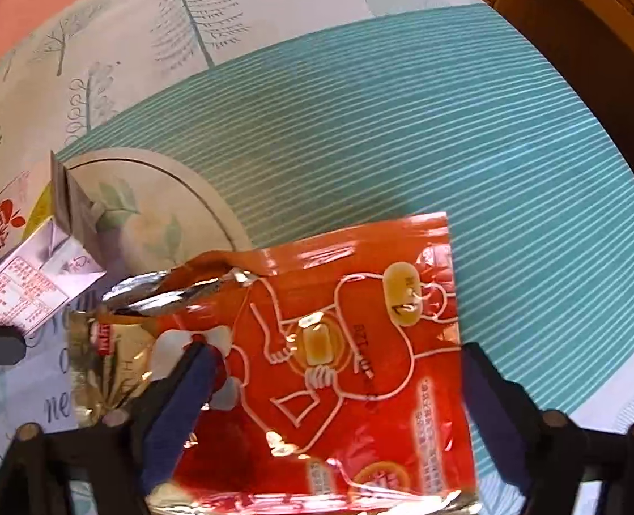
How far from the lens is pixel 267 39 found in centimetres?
16.7

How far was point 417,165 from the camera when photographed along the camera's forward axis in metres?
0.14

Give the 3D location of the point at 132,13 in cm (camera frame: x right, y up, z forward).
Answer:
(-14.8, 18.9, 19.3)

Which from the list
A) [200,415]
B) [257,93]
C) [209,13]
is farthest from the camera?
[209,13]

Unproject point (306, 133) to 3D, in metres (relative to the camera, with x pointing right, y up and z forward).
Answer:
(-0.005, 0.054, 0.146)

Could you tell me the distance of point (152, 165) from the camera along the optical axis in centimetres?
14.7

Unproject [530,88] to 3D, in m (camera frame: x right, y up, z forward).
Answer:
(0.119, 0.095, 0.151)

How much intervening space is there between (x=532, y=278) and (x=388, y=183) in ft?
0.24

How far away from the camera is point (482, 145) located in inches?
5.52

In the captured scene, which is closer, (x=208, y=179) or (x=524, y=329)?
(x=524, y=329)

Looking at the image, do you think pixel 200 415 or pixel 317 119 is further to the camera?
pixel 317 119

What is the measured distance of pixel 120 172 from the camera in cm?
14.7

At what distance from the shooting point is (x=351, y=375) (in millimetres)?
99

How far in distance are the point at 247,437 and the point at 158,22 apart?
0.25 m

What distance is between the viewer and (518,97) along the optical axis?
14.9 cm

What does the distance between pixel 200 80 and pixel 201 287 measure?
0.12 metres

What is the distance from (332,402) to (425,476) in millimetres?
39

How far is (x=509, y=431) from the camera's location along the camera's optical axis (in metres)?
0.07

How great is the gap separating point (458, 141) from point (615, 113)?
624mm

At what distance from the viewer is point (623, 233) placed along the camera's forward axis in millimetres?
124

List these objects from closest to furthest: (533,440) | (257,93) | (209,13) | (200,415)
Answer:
1. (533,440)
2. (200,415)
3. (257,93)
4. (209,13)

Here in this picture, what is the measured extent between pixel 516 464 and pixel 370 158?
124 millimetres

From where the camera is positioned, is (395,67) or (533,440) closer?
(533,440)
